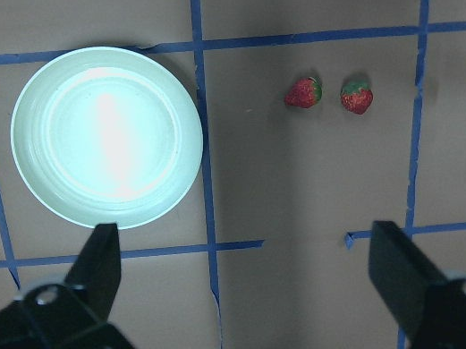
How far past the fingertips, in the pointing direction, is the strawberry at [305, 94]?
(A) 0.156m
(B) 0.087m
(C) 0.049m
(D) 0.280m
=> D
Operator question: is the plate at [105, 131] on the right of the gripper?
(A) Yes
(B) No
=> B
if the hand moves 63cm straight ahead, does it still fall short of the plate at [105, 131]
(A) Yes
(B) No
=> B
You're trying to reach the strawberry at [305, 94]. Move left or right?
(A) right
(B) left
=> A
